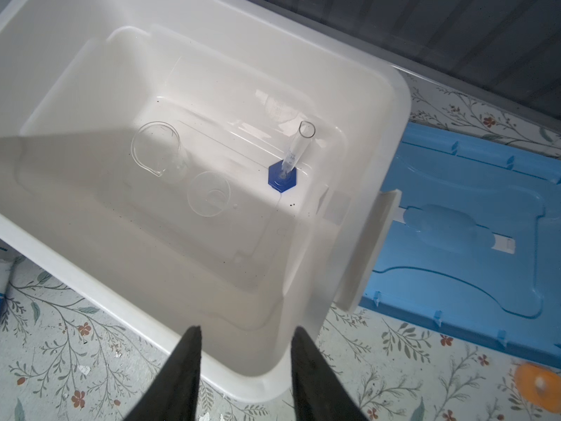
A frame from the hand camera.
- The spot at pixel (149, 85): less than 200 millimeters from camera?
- no
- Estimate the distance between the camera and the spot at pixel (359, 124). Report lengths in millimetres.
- about 217 millimeters
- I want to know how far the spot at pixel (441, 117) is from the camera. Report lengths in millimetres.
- about 388 millimeters
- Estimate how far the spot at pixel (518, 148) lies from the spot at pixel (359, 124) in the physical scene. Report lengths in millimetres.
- about 290 millimeters
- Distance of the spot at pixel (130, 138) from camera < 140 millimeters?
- no
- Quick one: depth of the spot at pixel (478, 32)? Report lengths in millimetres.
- about 364 millimeters
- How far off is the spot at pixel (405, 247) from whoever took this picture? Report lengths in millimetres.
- about 337 millimeters
